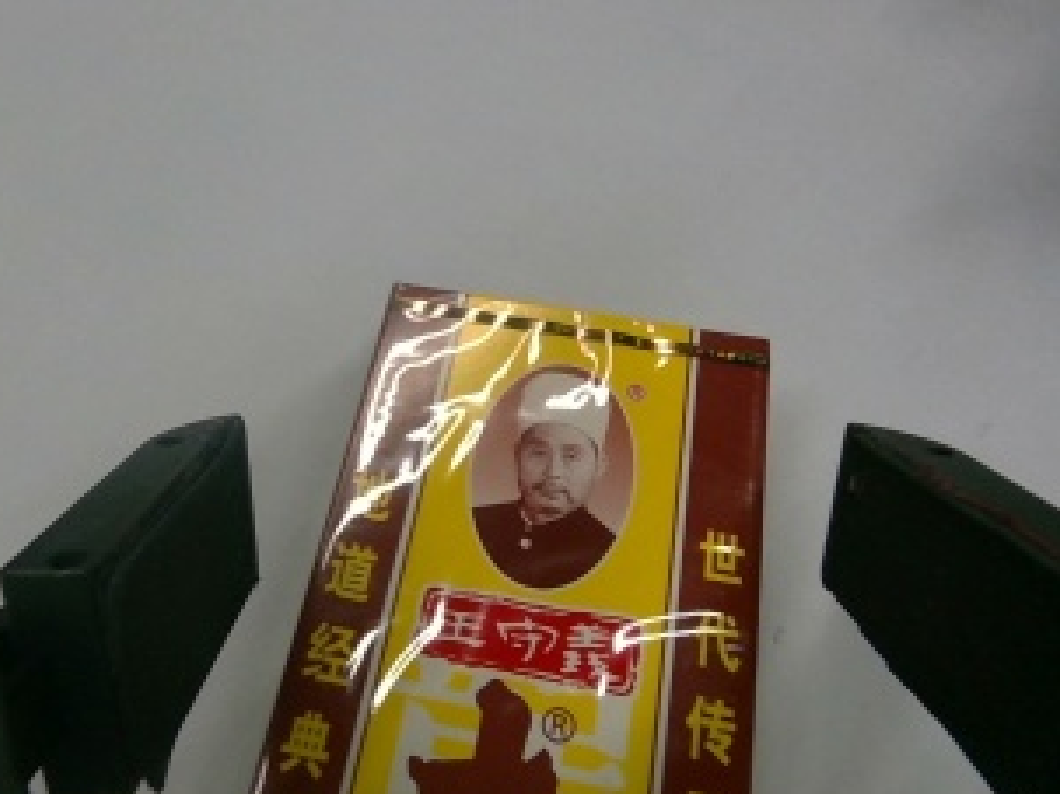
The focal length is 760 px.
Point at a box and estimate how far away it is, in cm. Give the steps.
Location: (512, 701)
Edge pixels: (316, 562), (756, 579)
Span in the image = √((756 − 316)² + (579 − 562)²) = 440 px
True span ≈ 5.8 cm
Distance from the camera = focal length × true span / span in the image = 760 × 5.8 / 440 = 10.0 cm
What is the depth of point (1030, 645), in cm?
6.5
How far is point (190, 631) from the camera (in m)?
0.077
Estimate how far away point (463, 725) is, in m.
0.092
